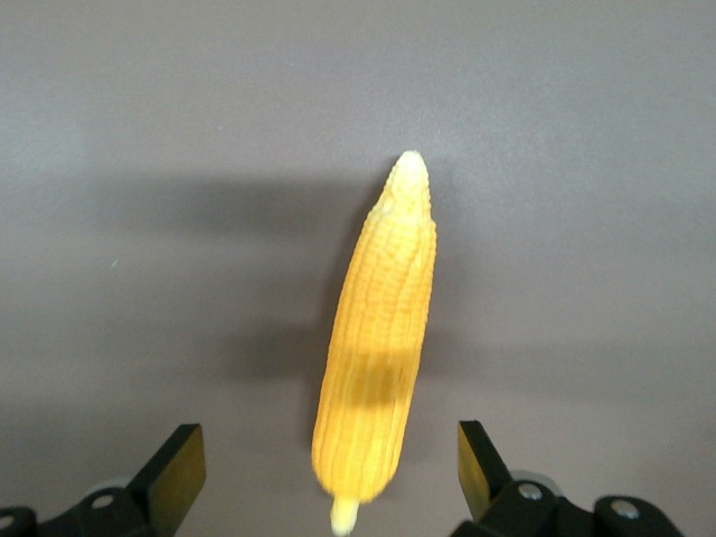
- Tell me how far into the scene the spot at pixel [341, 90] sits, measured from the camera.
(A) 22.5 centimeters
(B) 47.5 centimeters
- A
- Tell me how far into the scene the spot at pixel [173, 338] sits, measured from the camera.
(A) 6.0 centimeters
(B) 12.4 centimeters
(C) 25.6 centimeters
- C
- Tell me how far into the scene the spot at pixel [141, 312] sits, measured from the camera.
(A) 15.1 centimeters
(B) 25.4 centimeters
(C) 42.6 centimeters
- B
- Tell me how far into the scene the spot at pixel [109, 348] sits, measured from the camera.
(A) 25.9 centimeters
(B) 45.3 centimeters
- A
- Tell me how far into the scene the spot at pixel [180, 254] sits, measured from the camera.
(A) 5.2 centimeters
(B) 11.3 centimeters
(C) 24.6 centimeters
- C
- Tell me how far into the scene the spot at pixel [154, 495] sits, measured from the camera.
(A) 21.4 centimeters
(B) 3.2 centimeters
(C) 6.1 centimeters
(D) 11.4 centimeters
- D
